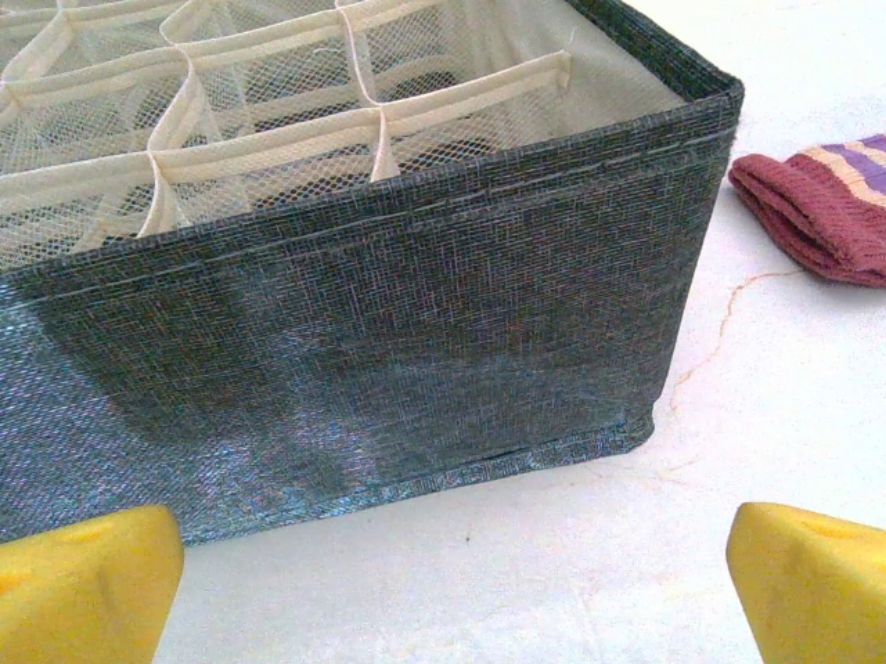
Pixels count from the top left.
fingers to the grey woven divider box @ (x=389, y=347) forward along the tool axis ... 0.034 meters
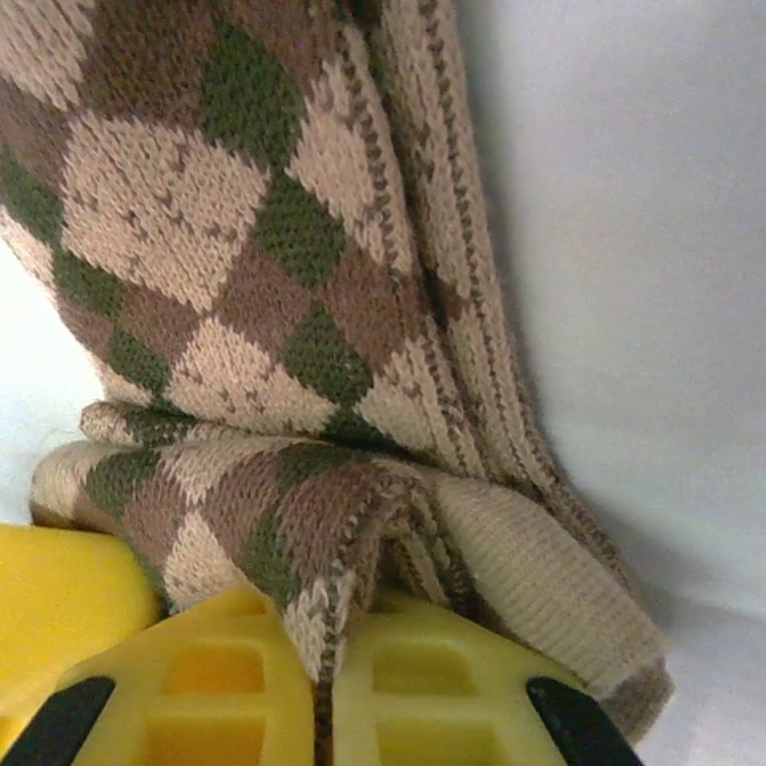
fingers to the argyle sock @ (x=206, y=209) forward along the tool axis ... 0.007 meters
